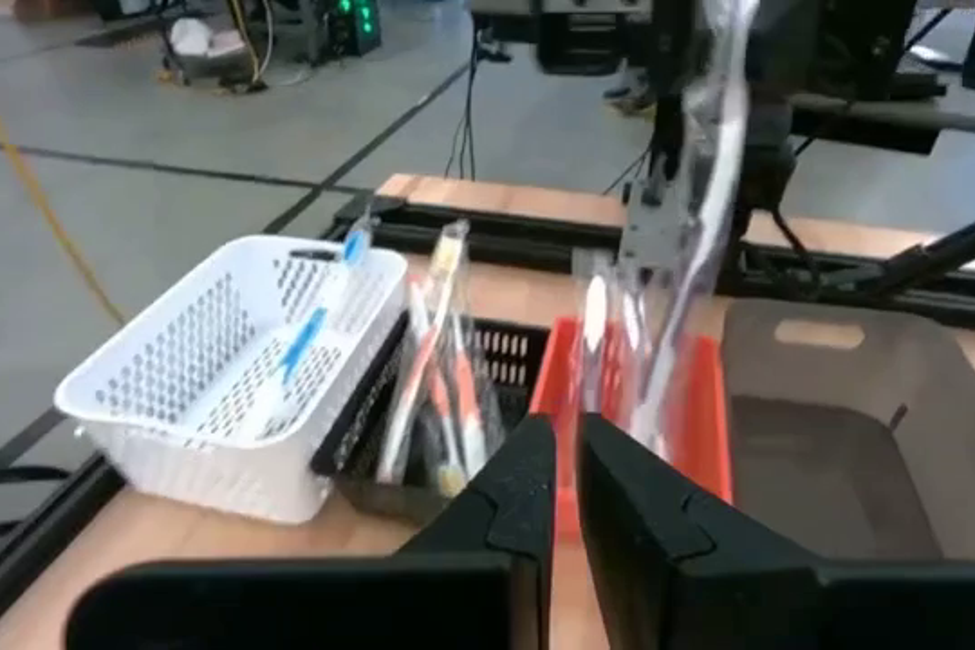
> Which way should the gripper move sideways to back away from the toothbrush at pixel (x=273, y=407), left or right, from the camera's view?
right
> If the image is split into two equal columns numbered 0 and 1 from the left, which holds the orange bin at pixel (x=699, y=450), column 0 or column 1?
column 1
